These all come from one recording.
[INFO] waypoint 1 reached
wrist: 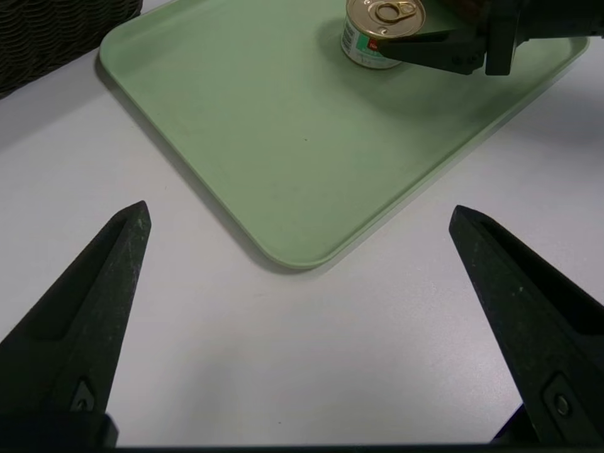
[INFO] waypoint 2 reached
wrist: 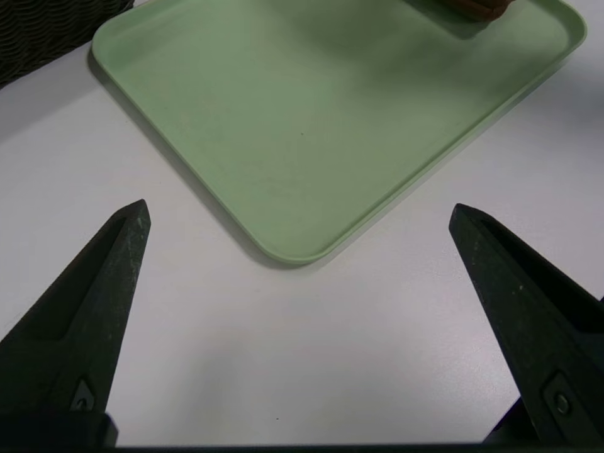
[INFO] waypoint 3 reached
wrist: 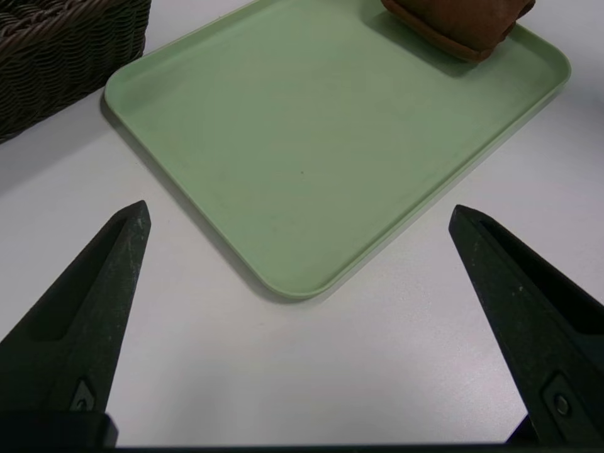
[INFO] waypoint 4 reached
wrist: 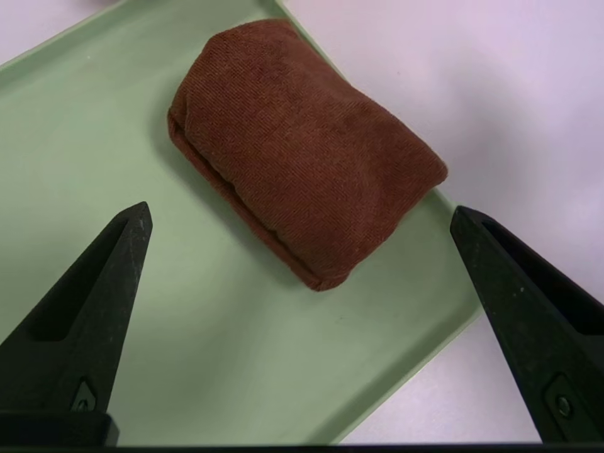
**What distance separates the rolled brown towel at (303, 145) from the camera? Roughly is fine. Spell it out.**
seven inches

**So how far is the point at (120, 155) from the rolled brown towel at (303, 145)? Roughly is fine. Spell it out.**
four inches

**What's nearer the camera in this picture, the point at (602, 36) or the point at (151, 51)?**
the point at (151, 51)

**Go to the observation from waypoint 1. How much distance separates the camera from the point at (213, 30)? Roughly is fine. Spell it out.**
fourteen inches

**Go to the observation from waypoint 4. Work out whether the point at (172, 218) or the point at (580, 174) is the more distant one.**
the point at (580, 174)

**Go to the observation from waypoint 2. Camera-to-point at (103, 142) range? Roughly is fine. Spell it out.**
twelve inches

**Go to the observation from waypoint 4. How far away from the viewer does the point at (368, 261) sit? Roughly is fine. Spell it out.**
nine inches

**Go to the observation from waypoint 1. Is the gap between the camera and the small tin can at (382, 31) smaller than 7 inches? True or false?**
false

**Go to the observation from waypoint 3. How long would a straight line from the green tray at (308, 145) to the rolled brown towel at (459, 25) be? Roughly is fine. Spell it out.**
seven inches

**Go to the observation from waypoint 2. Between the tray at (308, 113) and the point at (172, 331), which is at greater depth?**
the tray at (308, 113)

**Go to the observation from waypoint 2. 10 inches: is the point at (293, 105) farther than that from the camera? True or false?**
true

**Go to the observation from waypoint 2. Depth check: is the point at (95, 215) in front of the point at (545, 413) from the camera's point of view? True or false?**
false

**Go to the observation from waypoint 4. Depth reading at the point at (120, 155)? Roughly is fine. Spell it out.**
nine inches

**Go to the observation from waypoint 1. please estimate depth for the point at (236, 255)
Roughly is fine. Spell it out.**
eleven inches

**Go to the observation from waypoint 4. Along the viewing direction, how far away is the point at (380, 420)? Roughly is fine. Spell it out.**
nine inches

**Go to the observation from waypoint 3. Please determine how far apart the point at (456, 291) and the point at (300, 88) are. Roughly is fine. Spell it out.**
nine inches

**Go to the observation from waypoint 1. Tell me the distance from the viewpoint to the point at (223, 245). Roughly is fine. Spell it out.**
eleven inches

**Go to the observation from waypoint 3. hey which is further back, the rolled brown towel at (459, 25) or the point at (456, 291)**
the rolled brown towel at (459, 25)

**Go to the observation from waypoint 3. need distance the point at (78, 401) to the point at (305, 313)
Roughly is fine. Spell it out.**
nine inches

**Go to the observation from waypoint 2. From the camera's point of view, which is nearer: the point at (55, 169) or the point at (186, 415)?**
the point at (186, 415)

